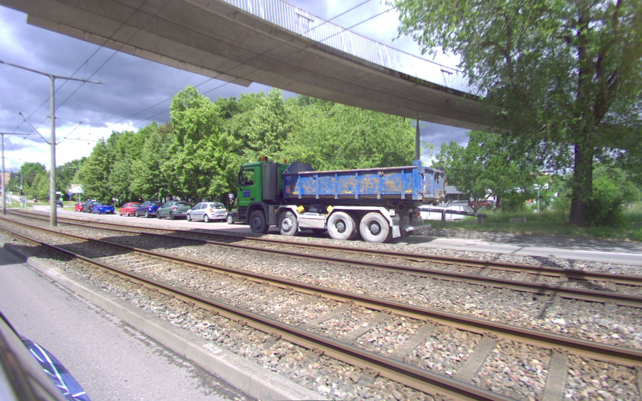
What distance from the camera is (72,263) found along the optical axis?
7.88 metres

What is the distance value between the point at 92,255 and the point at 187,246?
2.61m

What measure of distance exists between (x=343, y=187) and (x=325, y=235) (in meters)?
2.50

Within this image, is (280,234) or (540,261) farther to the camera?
(280,234)

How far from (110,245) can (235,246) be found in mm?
4953

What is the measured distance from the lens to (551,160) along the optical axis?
13618mm

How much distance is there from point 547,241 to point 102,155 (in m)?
59.3

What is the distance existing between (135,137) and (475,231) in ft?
193

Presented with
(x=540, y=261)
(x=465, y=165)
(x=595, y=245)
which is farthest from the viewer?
(x=465, y=165)

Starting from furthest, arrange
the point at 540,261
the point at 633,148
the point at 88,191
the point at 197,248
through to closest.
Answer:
the point at 88,191
the point at 633,148
the point at 197,248
the point at 540,261

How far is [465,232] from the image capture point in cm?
1418

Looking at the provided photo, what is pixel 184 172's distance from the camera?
30774 mm

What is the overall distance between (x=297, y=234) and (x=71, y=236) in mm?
10694

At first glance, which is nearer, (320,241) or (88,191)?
(320,241)

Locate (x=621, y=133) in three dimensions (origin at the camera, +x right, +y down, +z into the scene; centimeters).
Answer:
(1077, -225, 1175)

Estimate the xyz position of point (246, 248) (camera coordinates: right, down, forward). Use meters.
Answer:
(-2.10, 1.43, 10.12)

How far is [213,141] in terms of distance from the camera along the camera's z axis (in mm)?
32584

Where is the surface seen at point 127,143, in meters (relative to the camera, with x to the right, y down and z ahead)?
(-34.51, -9.99, 61.15)

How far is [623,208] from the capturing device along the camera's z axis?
13.4 m

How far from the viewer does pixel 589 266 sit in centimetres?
645

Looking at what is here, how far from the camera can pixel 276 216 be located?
13579 millimetres

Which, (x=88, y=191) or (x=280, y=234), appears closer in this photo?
(x=280, y=234)

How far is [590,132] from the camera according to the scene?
13556 millimetres
